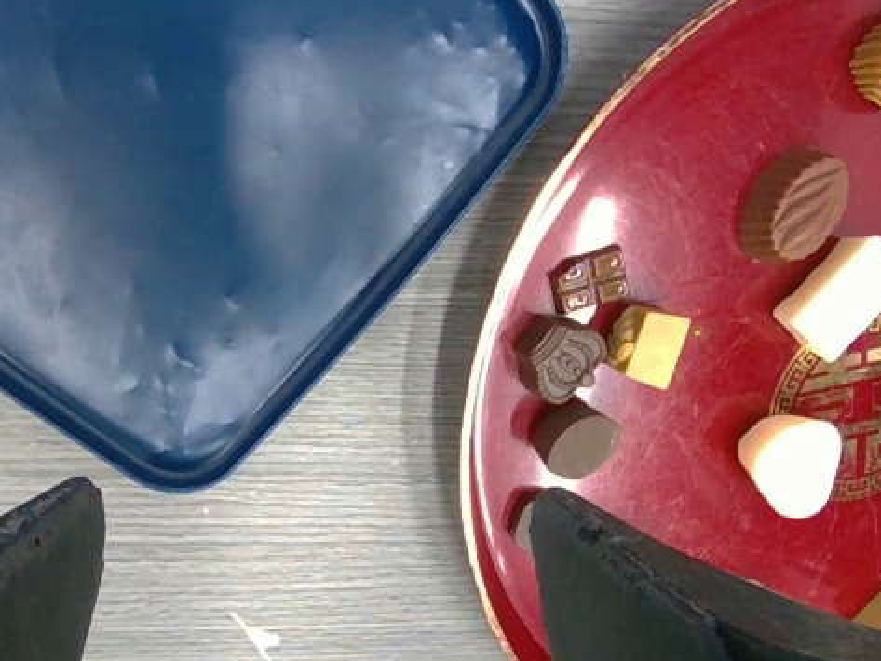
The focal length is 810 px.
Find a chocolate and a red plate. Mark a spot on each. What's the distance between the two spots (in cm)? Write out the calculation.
Chocolate: at (837, 296), depth ≈ 25.0 cm
Red plate: at (693, 157), depth ≈ 24.9 cm
Gap across the image ≈ 6.3 cm
Depth gap = 25.0 - 24.9 = 0.1 cm
Distance = √(gap across the image² + depth gap²) = √(6.3² + 0.1²) = 6.3 cm
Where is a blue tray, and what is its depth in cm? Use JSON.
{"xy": [97, 194], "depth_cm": 23.3}
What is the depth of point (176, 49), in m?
0.23
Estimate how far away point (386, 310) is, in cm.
25.5
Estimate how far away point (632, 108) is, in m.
0.24
